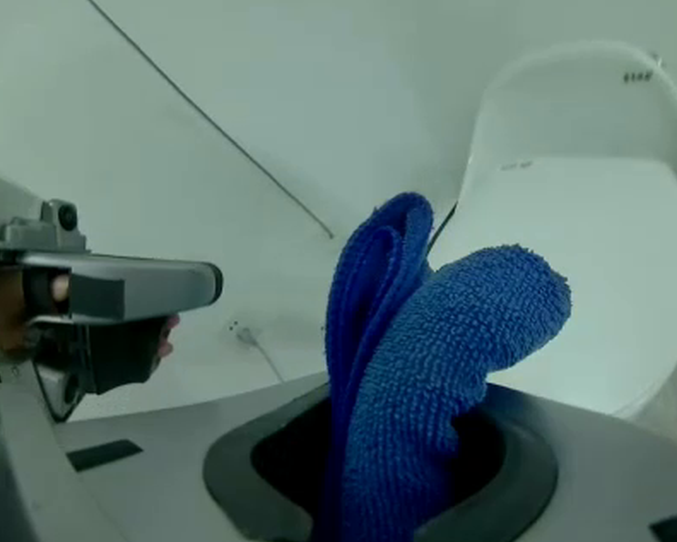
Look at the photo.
At which pixel can you see the cloth, and how far away, in centimeters? Don't guess: give "unknown" if it isn't shown.
(411,380), 5.8 centimeters
